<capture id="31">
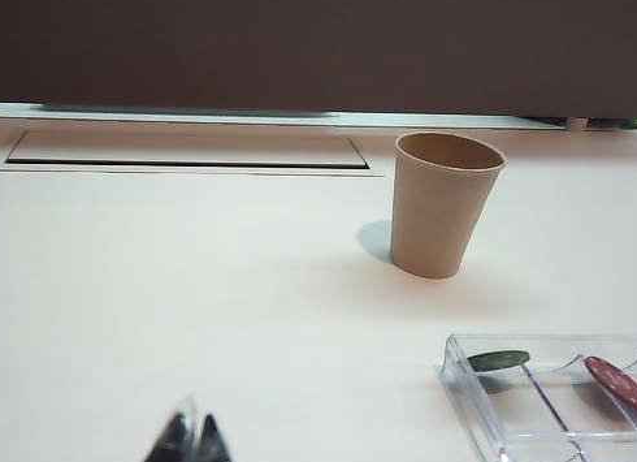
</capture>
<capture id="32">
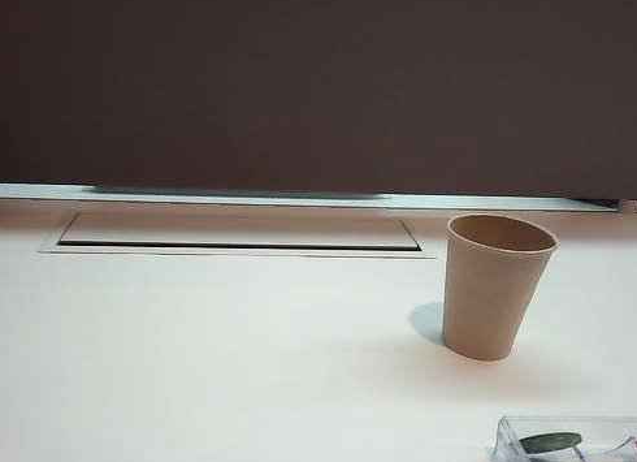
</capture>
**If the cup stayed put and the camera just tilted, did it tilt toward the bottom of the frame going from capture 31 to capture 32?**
no

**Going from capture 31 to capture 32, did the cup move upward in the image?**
no

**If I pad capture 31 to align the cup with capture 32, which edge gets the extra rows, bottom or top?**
top

